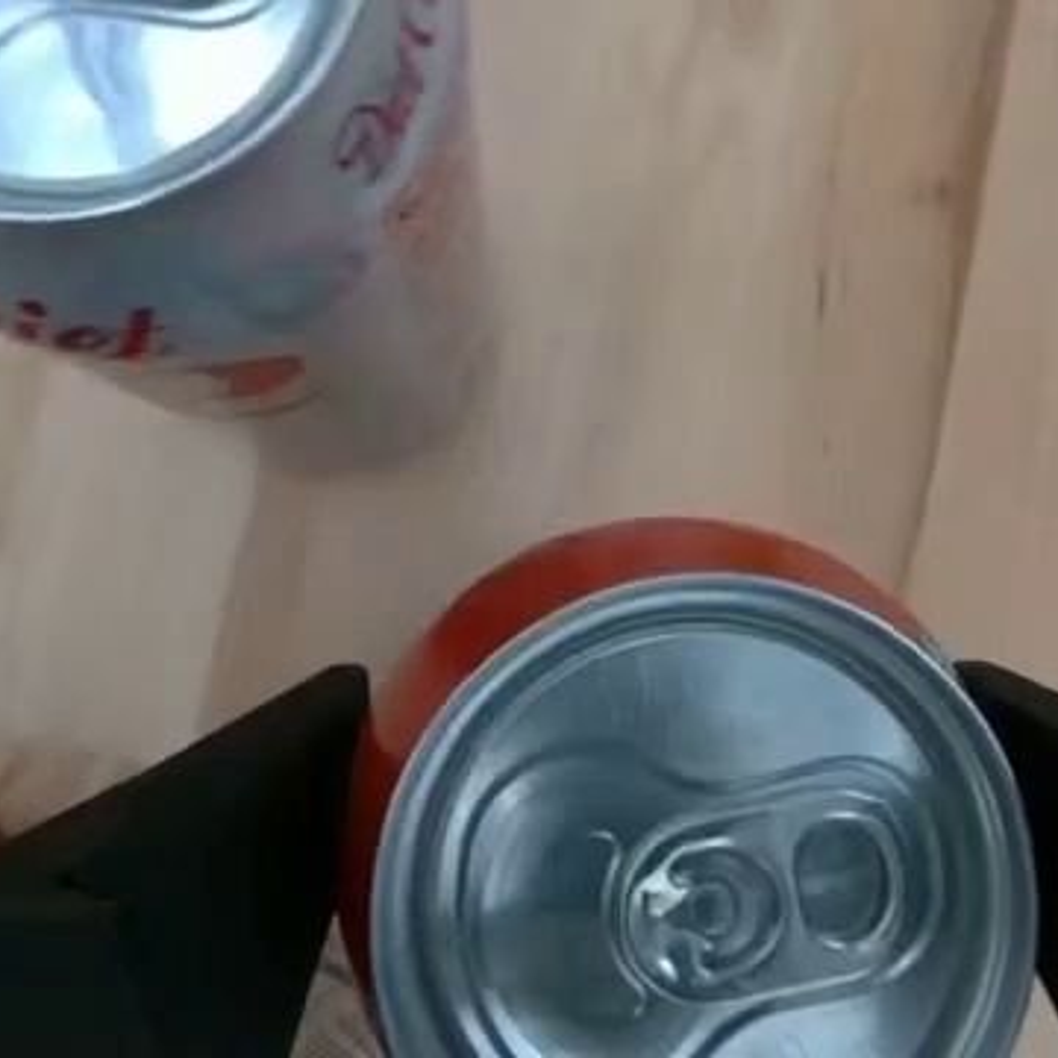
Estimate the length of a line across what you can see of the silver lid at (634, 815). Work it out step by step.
True size ≈ 5.3 cm
Edge pixels: (386, 815), (1021, 815)
Size in the image = 1021 − 386 = 635 px
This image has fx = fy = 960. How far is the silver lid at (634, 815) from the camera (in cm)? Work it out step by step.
Distance from the camera = focal length × true size / size in the image = 960 × 5.3 / 635 = 8.0 cm
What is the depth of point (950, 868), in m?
0.080
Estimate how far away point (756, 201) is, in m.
0.200
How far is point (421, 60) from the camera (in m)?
0.090
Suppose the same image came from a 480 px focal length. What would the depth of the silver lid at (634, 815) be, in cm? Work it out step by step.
Distance from the camera = focal length × true size / size in the image = 480 × 5.3 / 635 = 4.0 cm
